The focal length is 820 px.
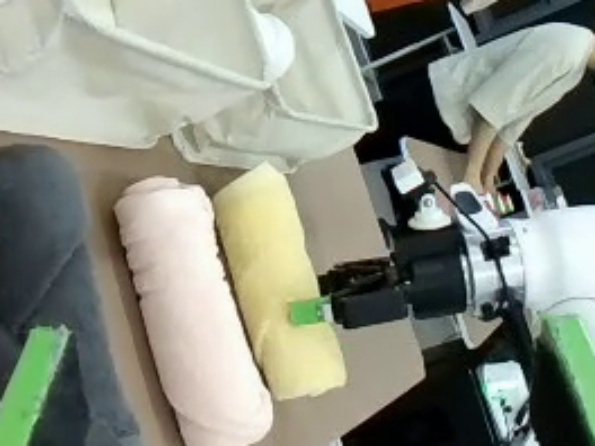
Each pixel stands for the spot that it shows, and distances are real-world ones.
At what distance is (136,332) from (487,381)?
1.583 metres

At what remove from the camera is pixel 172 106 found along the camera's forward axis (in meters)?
0.633

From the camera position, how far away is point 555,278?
727 millimetres

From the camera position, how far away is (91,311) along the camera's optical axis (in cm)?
46.8

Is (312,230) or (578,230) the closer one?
(578,230)

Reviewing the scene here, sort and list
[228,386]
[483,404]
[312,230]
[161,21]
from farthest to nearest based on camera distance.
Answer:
1. [483,404]
2. [312,230]
3. [161,21]
4. [228,386]

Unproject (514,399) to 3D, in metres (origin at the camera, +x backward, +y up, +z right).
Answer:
(-2.145, -0.490, 0.586)

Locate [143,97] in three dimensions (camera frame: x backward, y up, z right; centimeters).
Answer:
(-59.0, 9.1, -11.4)

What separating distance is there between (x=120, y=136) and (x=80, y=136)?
45mm

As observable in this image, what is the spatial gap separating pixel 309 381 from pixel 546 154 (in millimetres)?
3710

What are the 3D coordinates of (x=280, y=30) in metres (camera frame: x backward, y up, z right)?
(-0.922, 0.221, -0.020)

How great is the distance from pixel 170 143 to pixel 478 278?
314 millimetres

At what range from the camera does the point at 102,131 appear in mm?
635

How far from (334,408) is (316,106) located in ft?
1.186

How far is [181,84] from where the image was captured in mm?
580

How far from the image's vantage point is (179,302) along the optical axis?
601 millimetres

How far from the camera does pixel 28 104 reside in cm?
52.3

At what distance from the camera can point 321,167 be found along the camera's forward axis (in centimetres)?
111.6

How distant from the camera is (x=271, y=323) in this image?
0.748 meters

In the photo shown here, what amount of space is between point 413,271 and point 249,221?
0.158 metres

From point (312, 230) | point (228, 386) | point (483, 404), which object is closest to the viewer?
point (228, 386)
